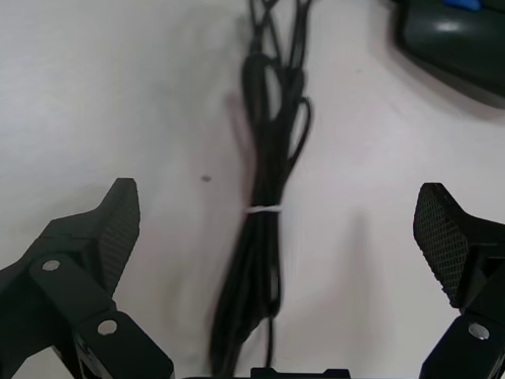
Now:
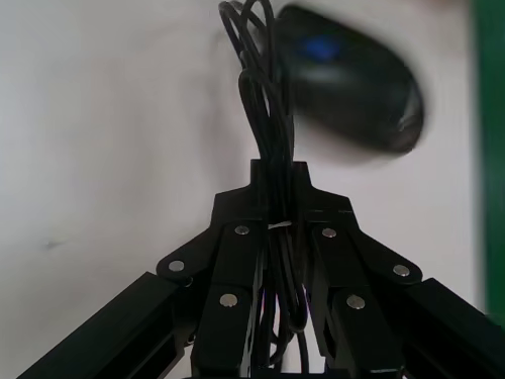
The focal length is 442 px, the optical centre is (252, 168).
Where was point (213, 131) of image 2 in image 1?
[355, 72]
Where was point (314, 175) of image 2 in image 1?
[453, 126]
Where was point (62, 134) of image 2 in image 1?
[209, 64]
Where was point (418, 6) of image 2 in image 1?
out of view
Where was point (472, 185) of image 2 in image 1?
out of view
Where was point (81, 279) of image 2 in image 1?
[225, 216]
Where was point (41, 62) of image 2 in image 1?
out of view
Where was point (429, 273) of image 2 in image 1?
out of view
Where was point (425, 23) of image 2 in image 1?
out of view
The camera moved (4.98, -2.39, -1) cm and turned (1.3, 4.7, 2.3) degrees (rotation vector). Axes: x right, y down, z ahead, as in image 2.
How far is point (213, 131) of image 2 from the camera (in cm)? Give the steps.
Same point in image 1: (355, 72)
Lens distortion: small
Without the rotation = (355, 72) rotated by (-1.3, -4.7, -2.3) degrees = (313, 81)
Parallax in x = 313 - 213 = 100 px
Pixels from centre = 313 - 252 = 61 px
Depth = (focal length * move right - pixels from centre * move ahead) / parallax = (442 * 4.98 - 61 * (-1)) / 100 = (2201.16 - (-61)) / 100 = 2262.16 / 100 = 22.6 cm
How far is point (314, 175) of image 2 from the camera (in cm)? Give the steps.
Same point in image 1: (453, 126)
Lens distortion: small
Without the rotation = (453, 126) rotated by (-1.3, -4.7, -2.3) degrees = (409, 130)
Parallax in x = 409 - 314 = 95 px
Pixels from centre = 409 - 252 = 157 px
Depth = (focal length * move right - pixels from centre * move ahead) / parallax = (442 * 4.98 - 157 * (-1)) / 95 = (2201.16 - (-157)) / 95 = 2358.16 / 95 = 24.8 cm
